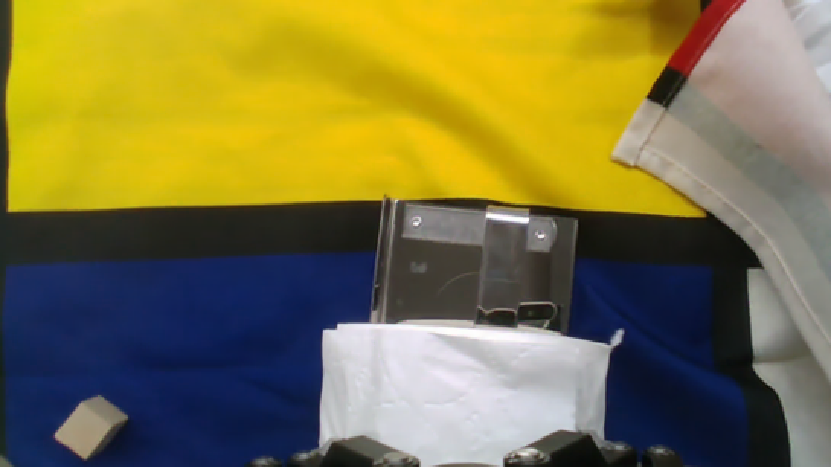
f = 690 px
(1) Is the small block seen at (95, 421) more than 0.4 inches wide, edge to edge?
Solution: Yes
